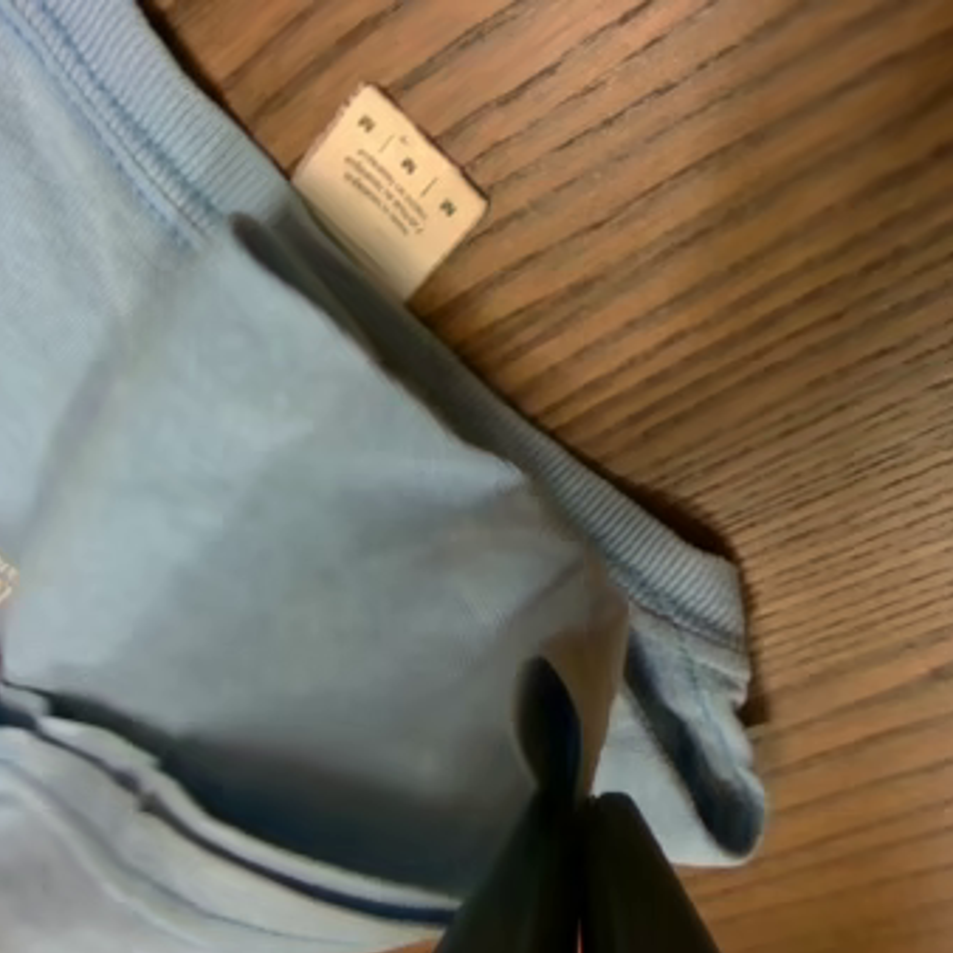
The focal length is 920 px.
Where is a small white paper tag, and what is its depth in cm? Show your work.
Location: (393, 198)
Edge pixels: (324, 131), (446, 253)
Span in pixels = √((446 - 324)² + (253 - 131)²) = 173 px
True span ≈ 2.6 cm
Depth = focal length × true span / span in pixels = 920 × 2.6 / 173 = 13.8 cm
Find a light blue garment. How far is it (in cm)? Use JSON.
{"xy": [85, 438], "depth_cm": 18.5}
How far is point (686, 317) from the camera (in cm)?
14.9
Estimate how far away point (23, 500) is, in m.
0.203
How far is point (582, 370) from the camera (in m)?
0.158
